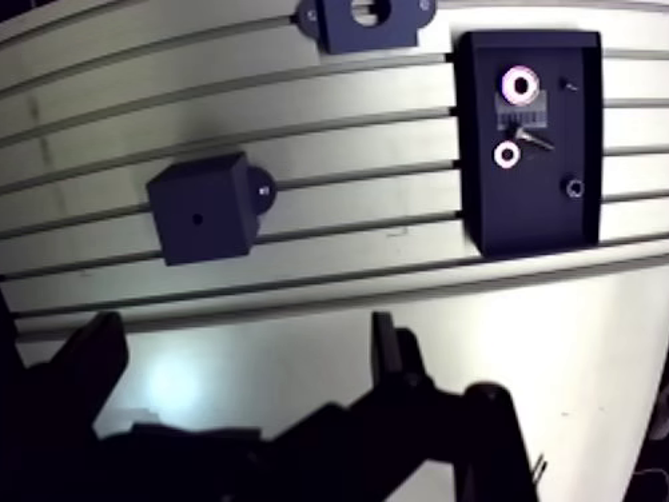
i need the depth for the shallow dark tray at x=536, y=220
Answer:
47.7 centimetres
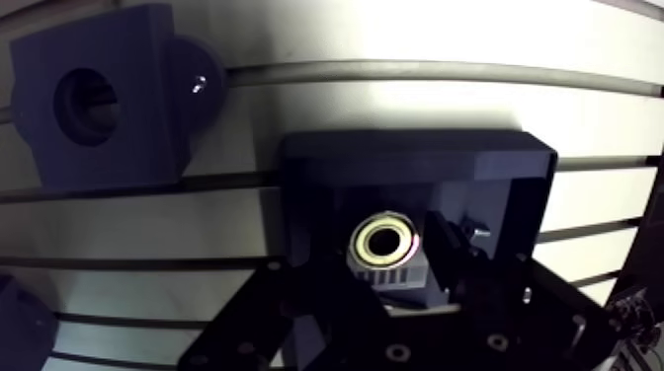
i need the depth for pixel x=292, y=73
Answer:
16.4 centimetres
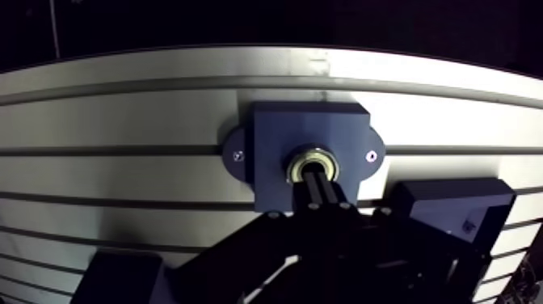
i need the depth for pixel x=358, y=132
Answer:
19.3 centimetres
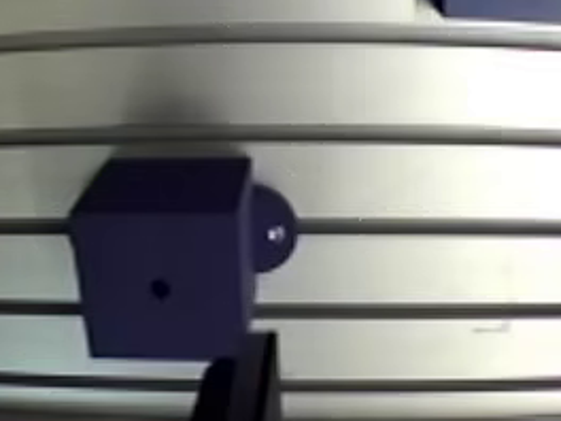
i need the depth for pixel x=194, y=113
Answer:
39.8 centimetres
